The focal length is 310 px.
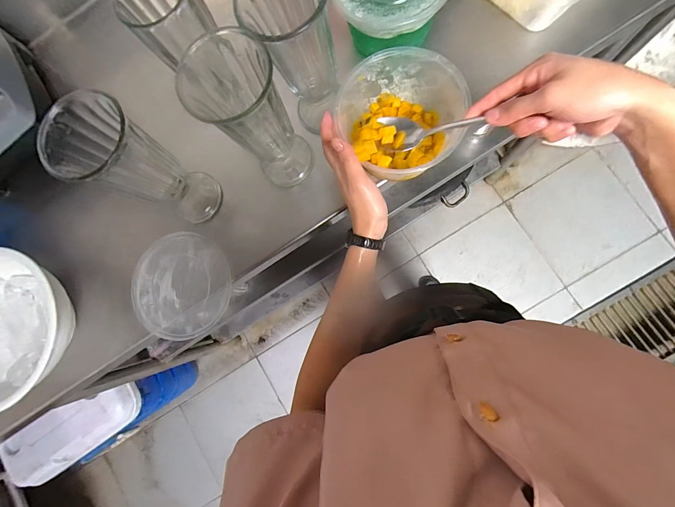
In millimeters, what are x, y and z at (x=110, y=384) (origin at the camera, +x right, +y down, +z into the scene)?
(-524, 302, 727)

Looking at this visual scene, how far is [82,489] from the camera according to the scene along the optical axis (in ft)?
4.18

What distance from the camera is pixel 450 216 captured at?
129.8 cm

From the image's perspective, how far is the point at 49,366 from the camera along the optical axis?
0.42 m

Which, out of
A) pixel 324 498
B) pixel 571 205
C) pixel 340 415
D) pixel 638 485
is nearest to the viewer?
pixel 638 485

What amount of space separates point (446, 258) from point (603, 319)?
614 mm

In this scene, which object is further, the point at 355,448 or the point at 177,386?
the point at 177,386

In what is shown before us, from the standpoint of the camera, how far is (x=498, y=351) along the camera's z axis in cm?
23.1

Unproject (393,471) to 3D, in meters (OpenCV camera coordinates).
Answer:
(0.030, 0.117, 0.169)

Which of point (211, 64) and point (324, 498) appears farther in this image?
point (211, 64)

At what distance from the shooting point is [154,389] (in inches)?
37.91

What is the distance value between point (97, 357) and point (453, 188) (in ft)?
3.52

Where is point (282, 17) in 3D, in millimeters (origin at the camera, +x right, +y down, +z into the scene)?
(-74, -318, 424)

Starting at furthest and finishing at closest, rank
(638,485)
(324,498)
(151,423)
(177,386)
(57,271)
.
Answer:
(151,423), (177,386), (57,271), (324,498), (638,485)

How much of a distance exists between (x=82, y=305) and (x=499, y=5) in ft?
2.46

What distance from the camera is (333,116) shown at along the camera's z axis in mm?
364

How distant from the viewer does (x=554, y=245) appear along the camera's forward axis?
1220 millimetres

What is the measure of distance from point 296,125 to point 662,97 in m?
0.38

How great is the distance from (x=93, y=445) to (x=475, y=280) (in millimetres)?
1379

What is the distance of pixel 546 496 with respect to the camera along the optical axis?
124mm

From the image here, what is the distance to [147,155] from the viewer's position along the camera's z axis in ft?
1.08

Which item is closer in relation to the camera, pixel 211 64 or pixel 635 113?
pixel 635 113

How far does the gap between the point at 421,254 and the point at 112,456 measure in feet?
5.14
